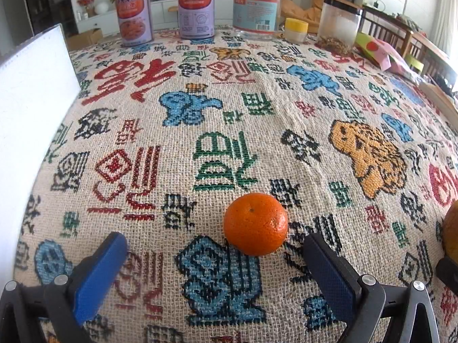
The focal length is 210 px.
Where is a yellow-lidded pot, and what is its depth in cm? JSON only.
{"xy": [296, 30], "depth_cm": 30.4}
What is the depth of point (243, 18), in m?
0.289
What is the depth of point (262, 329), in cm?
8.2
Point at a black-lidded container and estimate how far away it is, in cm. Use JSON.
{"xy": [338, 30], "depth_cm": 28.8}
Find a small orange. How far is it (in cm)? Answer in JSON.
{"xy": [255, 224], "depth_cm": 9.4}
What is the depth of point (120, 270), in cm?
10.0
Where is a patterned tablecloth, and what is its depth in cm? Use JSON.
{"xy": [216, 114], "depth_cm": 17.8}
